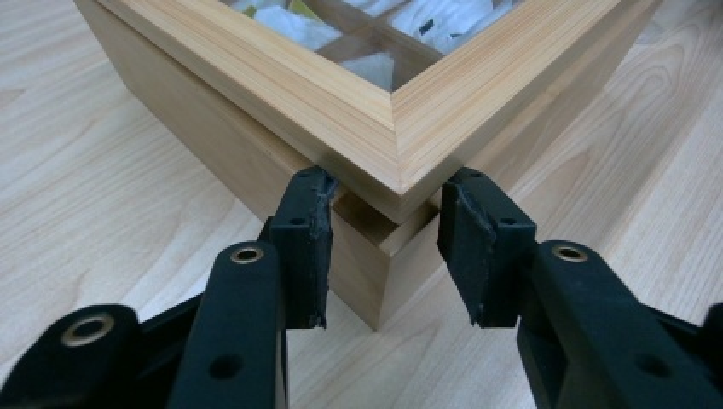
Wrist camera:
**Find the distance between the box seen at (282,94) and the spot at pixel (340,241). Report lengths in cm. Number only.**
4.4

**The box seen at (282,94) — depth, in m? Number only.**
0.098

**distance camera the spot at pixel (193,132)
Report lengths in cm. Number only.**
18.3

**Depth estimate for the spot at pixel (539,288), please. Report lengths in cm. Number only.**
7.0

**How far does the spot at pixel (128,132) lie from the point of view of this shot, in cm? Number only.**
22.4

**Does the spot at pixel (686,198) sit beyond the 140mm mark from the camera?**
yep

